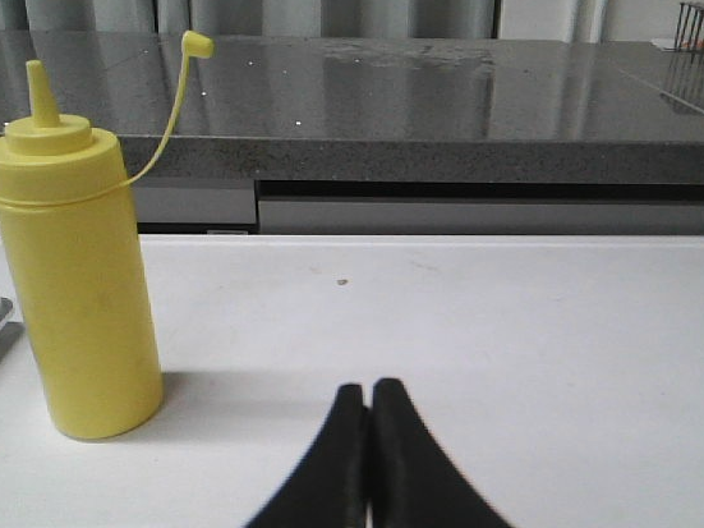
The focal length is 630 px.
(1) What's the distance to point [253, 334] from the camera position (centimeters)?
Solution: 45.8 cm.
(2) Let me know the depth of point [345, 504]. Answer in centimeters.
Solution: I'd say 7.5 cm.
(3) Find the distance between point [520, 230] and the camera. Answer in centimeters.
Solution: Roughly 61.2 cm.
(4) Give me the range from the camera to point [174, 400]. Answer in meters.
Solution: It's 0.393 m away.
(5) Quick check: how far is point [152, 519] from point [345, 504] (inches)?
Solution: About 10.9 in.
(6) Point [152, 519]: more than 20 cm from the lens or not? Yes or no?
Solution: Yes
